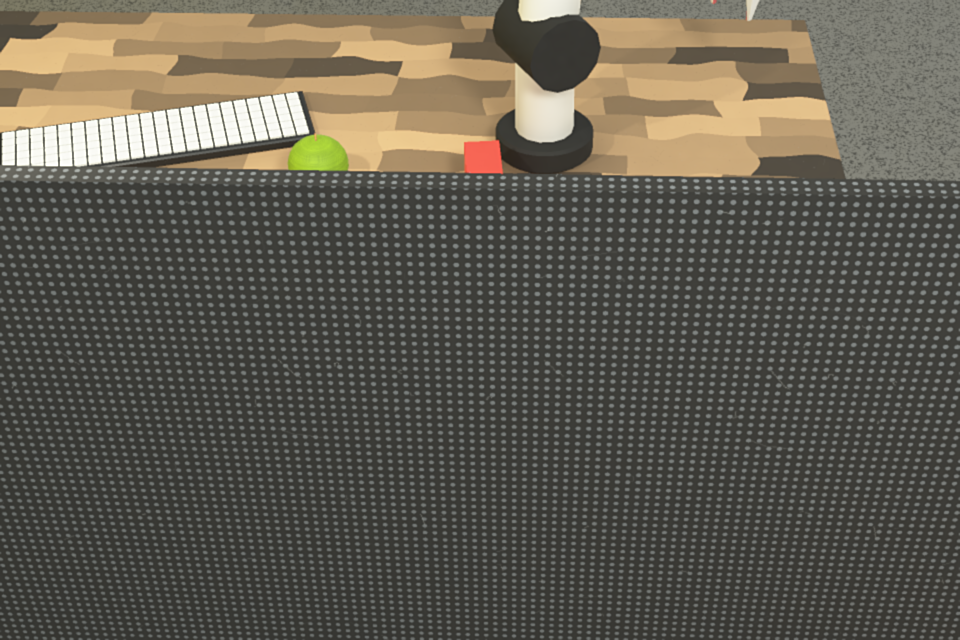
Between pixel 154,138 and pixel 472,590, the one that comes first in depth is pixel 472,590.
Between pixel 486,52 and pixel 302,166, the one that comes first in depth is pixel 302,166.
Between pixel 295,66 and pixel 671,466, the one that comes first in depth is pixel 671,466.
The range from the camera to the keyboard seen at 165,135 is 2.02 m.
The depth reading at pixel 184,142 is 2.01 m.
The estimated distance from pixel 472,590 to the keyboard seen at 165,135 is 0.97 m.
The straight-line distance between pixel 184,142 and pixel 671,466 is 1.06 m.
